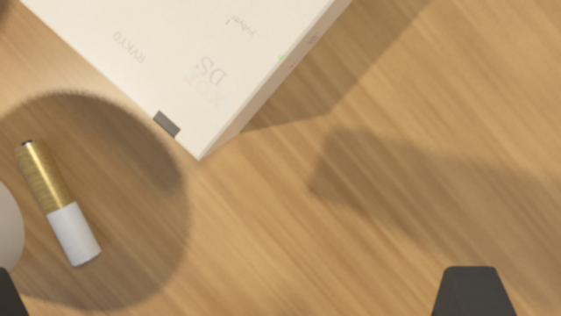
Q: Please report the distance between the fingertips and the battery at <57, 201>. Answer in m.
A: 0.097 meters
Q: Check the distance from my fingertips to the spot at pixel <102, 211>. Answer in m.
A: 0.096 meters
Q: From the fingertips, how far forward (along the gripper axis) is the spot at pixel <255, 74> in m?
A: 0.043 meters
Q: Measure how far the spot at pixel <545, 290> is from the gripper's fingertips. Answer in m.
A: 0.110 meters
